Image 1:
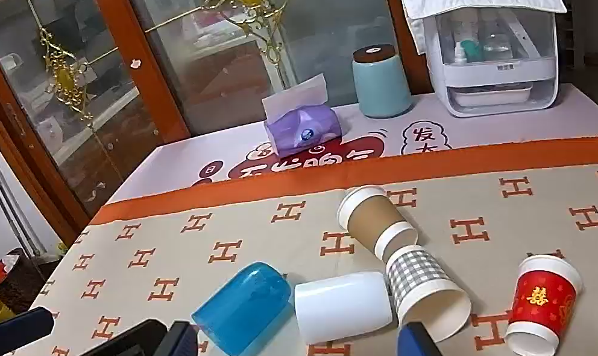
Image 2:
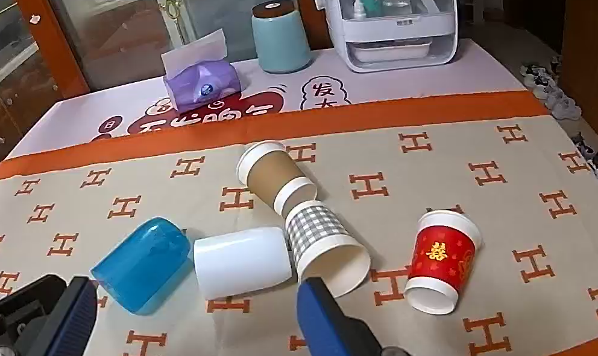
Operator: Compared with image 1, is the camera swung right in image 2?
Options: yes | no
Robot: yes
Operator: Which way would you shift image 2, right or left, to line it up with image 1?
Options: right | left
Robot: right
